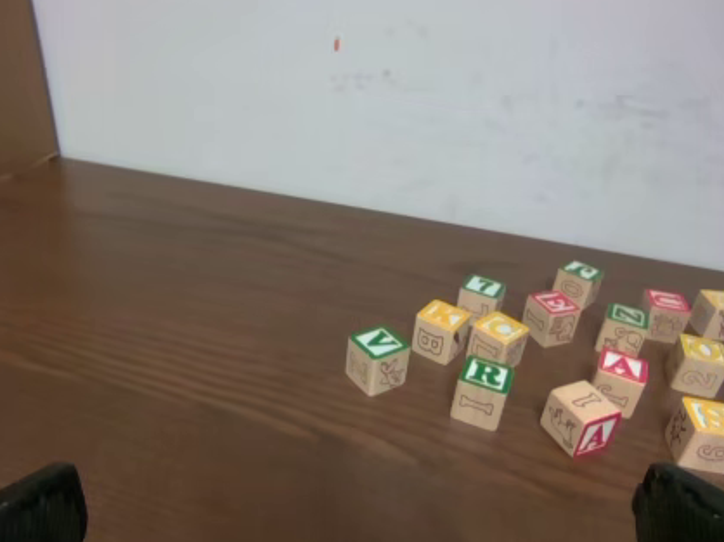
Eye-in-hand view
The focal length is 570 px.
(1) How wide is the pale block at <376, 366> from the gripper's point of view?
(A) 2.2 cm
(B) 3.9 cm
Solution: B
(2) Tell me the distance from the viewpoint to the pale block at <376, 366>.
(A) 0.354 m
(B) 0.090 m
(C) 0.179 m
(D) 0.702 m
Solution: A
